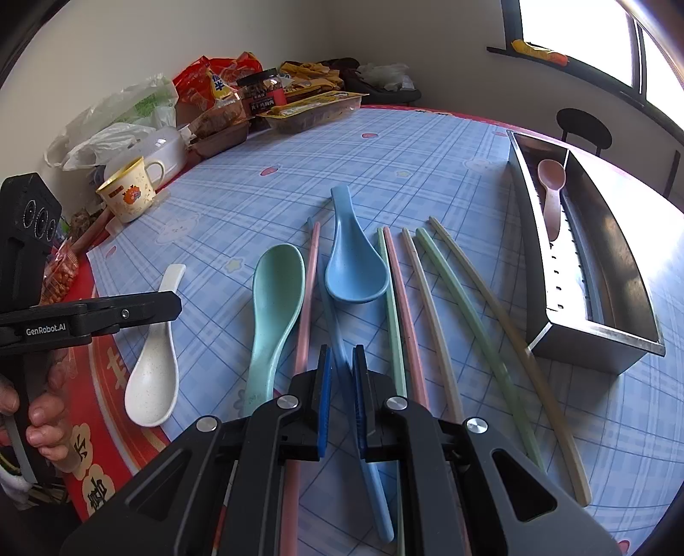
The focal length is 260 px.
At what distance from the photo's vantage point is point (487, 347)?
0.397 feet

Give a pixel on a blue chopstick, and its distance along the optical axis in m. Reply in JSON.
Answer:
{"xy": [342, 355], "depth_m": 0.134}

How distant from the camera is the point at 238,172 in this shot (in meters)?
0.34

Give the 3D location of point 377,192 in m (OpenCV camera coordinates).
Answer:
(0.035, -0.087, 0.237)

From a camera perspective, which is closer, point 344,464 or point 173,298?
point 344,464

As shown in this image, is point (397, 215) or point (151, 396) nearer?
point (151, 396)

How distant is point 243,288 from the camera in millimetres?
182

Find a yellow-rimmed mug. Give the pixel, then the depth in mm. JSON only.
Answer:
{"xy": [128, 193], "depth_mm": 292}

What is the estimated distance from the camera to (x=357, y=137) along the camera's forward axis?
0.35 meters

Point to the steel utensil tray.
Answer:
(599, 338)

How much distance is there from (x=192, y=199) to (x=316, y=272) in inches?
10.30

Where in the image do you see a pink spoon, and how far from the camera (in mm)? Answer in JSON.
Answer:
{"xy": [552, 193], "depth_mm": 174}

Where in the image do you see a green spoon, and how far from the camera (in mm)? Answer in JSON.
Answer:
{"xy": [274, 300], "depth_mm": 151}

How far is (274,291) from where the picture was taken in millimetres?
155

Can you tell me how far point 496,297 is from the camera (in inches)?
5.47

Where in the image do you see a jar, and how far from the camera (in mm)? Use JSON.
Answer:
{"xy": [263, 92], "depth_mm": 436}

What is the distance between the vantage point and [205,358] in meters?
0.15

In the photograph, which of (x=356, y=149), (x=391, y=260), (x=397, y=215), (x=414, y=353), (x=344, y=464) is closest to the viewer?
(x=344, y=464)

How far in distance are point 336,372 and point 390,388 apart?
44 millimetres

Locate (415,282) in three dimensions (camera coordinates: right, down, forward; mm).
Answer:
(47, -1, 161)

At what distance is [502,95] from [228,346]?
1.28 metres

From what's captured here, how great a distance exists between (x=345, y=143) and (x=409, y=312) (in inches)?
11.64

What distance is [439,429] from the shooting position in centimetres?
6.9
